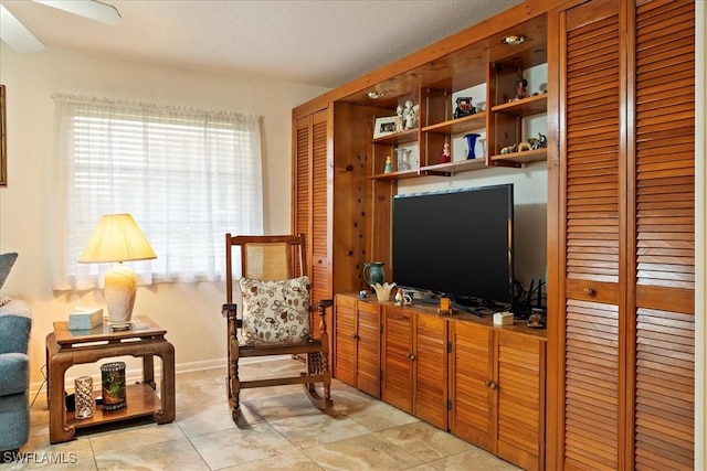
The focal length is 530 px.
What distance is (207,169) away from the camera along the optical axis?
4.14 meters

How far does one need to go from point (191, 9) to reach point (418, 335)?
2.26 metres

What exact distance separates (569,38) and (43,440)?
10.6 ft

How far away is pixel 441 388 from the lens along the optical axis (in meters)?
2.90

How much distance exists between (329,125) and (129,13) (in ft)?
5.02

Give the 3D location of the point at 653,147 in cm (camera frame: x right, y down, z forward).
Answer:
(110, -32, 193)

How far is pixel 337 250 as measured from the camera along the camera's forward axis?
395 centimetres

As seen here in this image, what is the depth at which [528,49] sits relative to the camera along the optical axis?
2.73 metres

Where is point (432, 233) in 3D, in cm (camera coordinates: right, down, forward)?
(50, -1, 332)

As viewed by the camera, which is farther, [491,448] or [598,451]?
[491,448]

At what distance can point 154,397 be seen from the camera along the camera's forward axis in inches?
127

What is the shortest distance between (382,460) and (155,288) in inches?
90.5

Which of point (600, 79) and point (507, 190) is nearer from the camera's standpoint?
point (600, 79)

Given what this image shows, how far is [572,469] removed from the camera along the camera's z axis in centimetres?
221

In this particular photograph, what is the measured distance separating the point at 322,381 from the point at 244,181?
1869 millimetres

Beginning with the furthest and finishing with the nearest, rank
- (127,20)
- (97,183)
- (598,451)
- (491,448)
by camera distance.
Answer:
(97,183) → (127,20) → (491,448) → (598,451)

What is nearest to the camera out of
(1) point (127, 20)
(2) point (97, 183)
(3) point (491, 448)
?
(3) point (491, 448)

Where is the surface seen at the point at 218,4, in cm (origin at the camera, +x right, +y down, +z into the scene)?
(-75, -127, 291)

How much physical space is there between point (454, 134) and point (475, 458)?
6.65ft

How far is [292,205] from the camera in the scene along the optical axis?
457cm

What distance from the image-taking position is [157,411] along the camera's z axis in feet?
9.79

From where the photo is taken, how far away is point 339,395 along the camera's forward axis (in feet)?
11.5

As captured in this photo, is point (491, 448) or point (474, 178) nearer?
point (491, 448)
